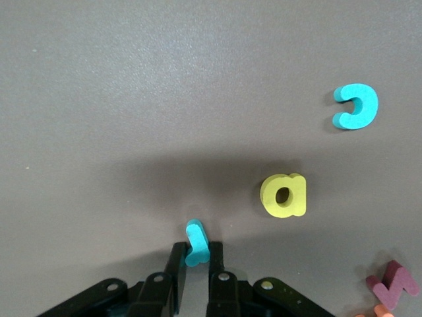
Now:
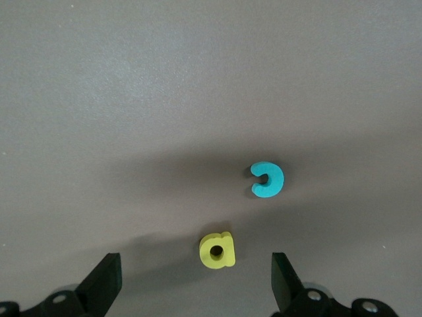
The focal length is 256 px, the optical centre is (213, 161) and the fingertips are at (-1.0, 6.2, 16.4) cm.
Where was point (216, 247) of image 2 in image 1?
[283, 190]
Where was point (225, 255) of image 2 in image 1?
[294, 201]
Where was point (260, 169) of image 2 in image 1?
[349, 92]
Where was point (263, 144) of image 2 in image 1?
[352, 61]
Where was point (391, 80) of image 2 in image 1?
out of view
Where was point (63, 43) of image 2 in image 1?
out of view
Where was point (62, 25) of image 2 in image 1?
out of view
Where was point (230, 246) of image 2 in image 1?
[301, 189]
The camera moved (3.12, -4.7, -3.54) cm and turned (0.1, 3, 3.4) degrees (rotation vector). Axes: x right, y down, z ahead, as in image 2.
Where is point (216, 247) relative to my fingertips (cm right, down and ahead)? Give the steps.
Same point in image 1: (283, 190)
Lens distortion: small
Corrected for the turn = (283, 190) rotated by (-0.1, -3, -3.4) degrees = (270, 186)
Shift in y = 186 - 247 = -61 px
Pixels from centre = 186 - 161 = 25 px
Depth = (focal length * move down - pixels from centre * move ahead) / shift = (256 * (-4.7) - 25 * (-3.54)) / (-61) = (-1203.2 - (-88.5)) / (-61) = -1114.7 / (-61) = 18.3 cm
Right of the camera = (x - centre x) * depth / focal length = (216 - 213) * 18.3 / 256 = 0.2 cm
Down from the camera = (y - centre y) * depth / focal length = (247 - 161) * 18.3 / 256 = 6.1 cm
Offset = (right, down, depth) - fingertips = (0.2, 6.1, 18.3) - (-1.0, 6.2, 16.4) = (1.2, -0.1, 1.9) cm
Between the fingers? no
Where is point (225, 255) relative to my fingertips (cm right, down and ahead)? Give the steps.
Same point in image 1: (294, 201)
Lens distortion: small
Corrected for the turn = (294, 201) rotated by (-0.1, -3, -3.4) degrees = (282, 196)
Shift in y = 196 - 255 = -59 px
Pixels from centre = 196 - 161 = 35 px
Depth = (focal length * move down - pixels from centre * move ahead) / shift = (256 * (-4.7) - 35 * (-3.54)) / (-59) = (-1203.2 - (-123.9)) / (-59) = -1079.3 / (-59) = 18.3 cm
Right of the camera = (x - centre x) * depth / focal length = (225 - 213) * 18.3 / 256 = 0.9 cm
Down from the camera = (y - centre y) * depth / focal length = (255 - 161) * 18.3 / 256 = 6.7 cm
Offset = (right, down, depth) - fingertips = (0.9, 6.7, 18.3) - (-1.0, 6.2, 16.4) = (1.9, 0.5, 1.9) cm
Between the fingers? no
